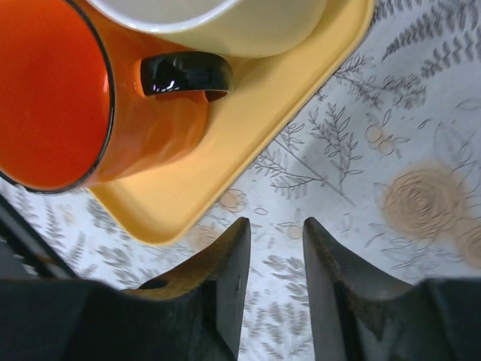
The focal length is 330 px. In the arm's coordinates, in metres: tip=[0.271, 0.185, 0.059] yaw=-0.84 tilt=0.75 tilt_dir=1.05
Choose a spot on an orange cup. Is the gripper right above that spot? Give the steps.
Orange cup: pixel (86, 95)
Where the gripper would land: (302, 198)
Gap right in the picture ≈ -0.120 m
Gap up in the picture ≈ 0.063 m
Picture right, in the arm's axes = (cos(yaw), sin(yaw)) = (cos(-0.84), sin(-0.84)) = (0.667, -0.745)
Picture up, in the arm's axes = (-sin(yaw), cos(yaw)) = (0.745, 0.667)
Move = gap right × picture right + gap up × picture up = -0.120 × (0.667, -0.745) + 0.063 × (0.745, 0.667) = (-0.033, 0.131) m
Target = tip + move = (0.271, 0.185) + (-0.033, 0.131) = (0.238, 0.316) m
Length of the move = √((-0.033)² + 0.131²) = 0.135 m
Lined up (within 0.02 m)? 0.135 ≥ 0.02, so no
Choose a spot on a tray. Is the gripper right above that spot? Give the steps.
Tray: pixel (156, 201)
Where the gripper would land: (302, 198)
Gap right in the picture ≈ -0.104 m
Gap up in the picture ≈ -0.007 m
Picture right, in the arm's axes = (cos(yaw), sin(yaw)) = (cos(-0.84), sin(-0.84)) = (0.667, -0.745)
Picture up, in the arm's axes = (-sin(yaw), cos(yaw)) = (0.745, 0.667)
Move = gap right × picture right + gap up × picture up = -0.104 × (0.667, -0.745) + (-0.007) × (0.745, 0.667) = (-0.075, 0.073) m
Target = tip + move = (0.271, 0.185) + (-0.075, 0.073) = (0.196, 0.258) m
Length of the move = √((-0.075)² + 0.073²) = 0.105 m
Lined up (within 0.02 m)? 0.105 ≥ 0.02, so no
